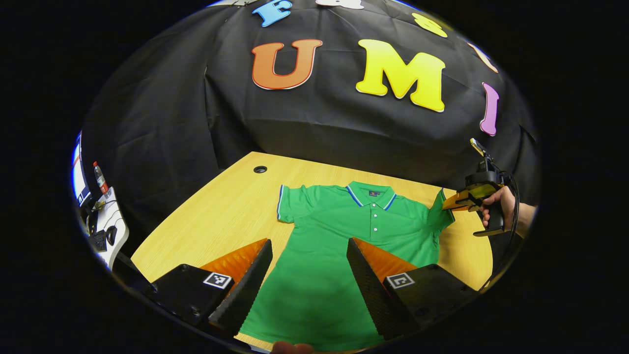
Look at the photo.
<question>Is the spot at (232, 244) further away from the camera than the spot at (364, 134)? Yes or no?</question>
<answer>no</answer>
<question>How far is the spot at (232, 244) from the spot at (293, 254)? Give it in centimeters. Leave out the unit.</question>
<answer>13.9</answer>
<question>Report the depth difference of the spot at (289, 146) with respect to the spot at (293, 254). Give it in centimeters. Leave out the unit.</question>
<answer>35.6</answer>
